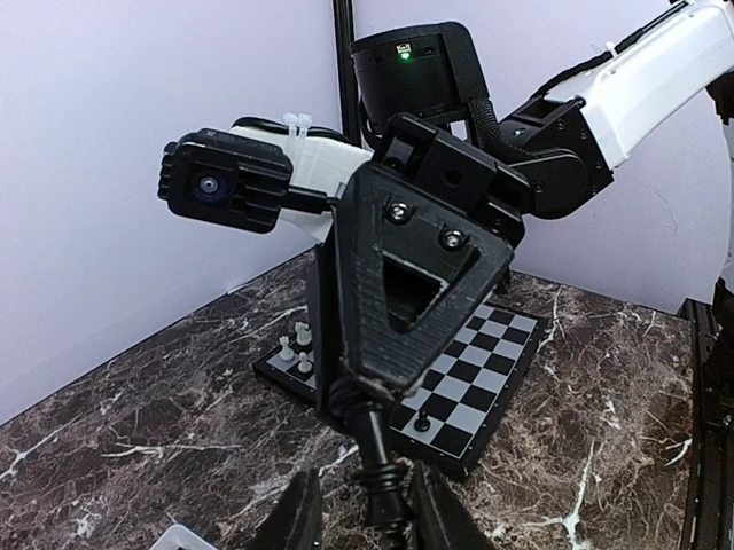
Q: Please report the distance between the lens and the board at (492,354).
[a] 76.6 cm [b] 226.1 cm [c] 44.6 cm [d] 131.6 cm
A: c
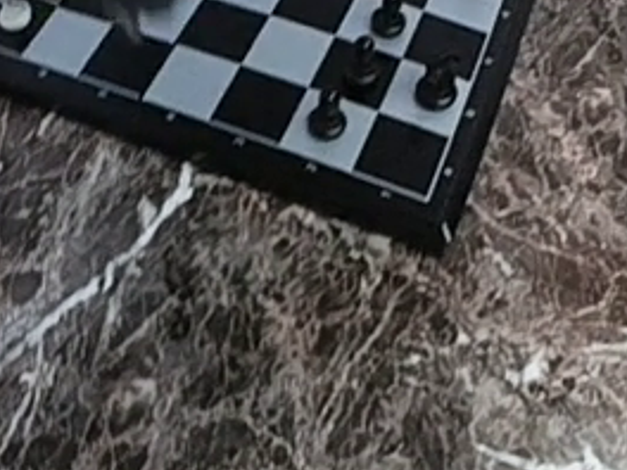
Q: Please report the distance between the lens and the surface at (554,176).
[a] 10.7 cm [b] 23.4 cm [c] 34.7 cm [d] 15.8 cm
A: c
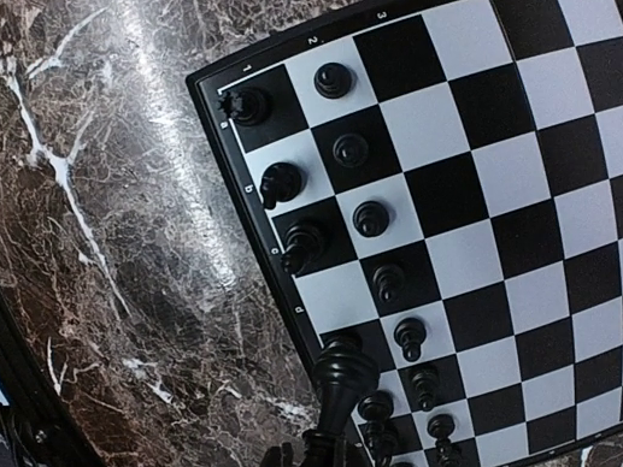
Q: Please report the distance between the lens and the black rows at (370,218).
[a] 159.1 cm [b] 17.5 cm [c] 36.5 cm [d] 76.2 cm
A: b
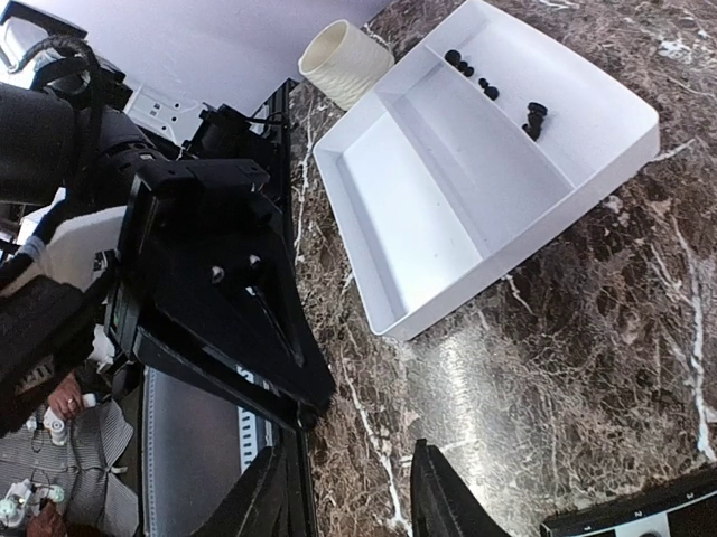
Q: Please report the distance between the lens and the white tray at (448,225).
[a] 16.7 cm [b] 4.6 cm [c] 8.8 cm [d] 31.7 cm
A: d
